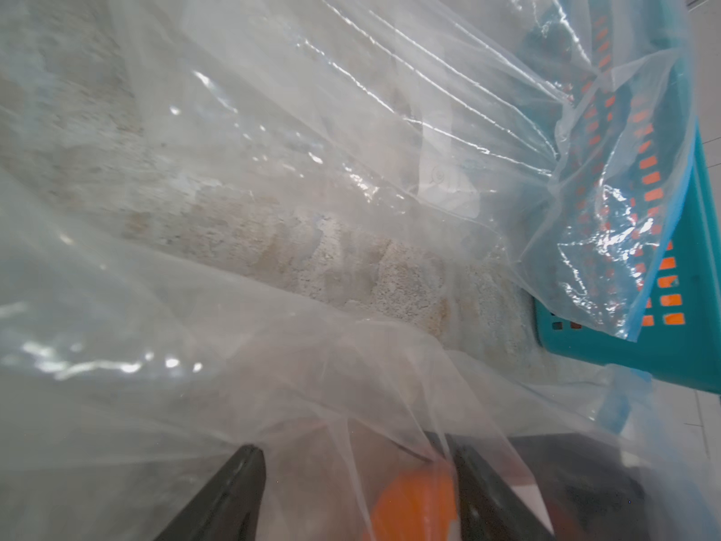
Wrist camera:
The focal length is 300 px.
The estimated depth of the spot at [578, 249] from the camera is 7.6 inches.
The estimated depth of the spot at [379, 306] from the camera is 6.0 inches.
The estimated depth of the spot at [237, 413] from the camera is 4.0 inches.
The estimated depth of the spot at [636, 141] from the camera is 7.0 inches.
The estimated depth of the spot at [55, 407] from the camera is 3.1 inches.
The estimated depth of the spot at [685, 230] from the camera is 6.8 inches.
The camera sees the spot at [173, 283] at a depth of 3.9 inches.
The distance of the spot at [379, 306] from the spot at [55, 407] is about 4.6 inches.
